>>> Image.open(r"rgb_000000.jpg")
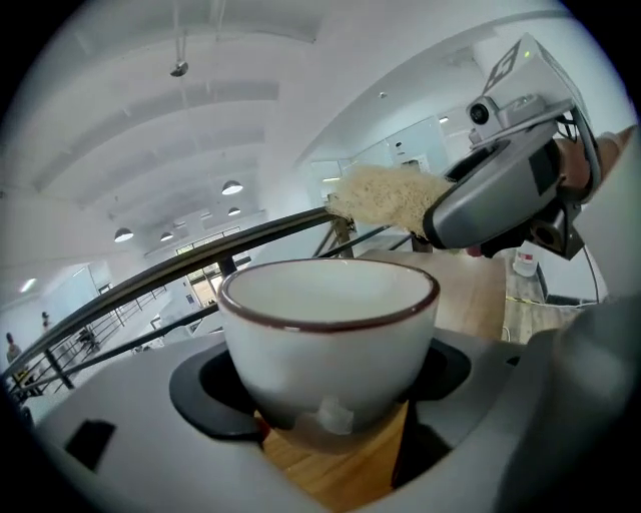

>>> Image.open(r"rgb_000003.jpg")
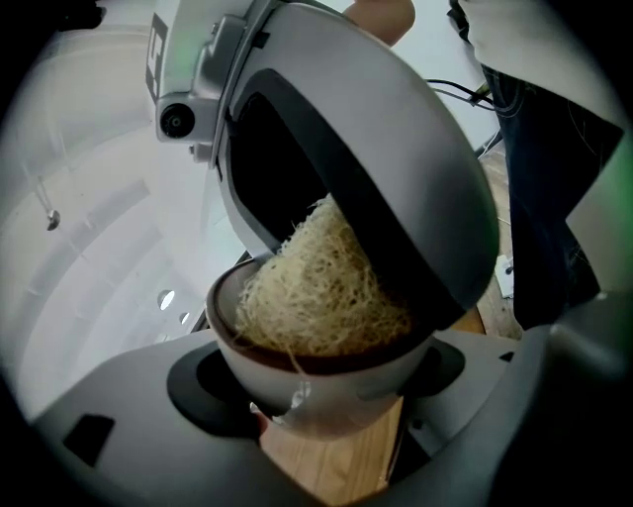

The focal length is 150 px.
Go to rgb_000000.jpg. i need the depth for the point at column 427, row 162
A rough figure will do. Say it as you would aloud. two hundred sixty-one centimetres
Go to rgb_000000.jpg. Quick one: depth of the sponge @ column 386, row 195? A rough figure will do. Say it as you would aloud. seven centimetres
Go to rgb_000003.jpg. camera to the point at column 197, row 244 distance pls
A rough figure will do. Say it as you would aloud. two hundred seventy centimetres
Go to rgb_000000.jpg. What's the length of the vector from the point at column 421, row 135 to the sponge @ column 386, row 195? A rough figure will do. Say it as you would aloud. four hundred centimetres
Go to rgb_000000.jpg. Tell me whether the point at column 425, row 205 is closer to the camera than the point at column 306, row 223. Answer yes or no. yes
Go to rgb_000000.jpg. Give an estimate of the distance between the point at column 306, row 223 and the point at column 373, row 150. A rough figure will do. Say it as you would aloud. three hundred ninety-four centimetres
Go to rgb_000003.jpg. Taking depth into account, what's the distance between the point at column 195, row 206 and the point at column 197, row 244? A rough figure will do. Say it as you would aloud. one hundred seven centimetres
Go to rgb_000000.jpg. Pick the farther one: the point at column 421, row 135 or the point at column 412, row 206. the point at column 421, row 135
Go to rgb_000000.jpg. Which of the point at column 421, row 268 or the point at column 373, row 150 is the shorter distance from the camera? the point at column 421, row 268
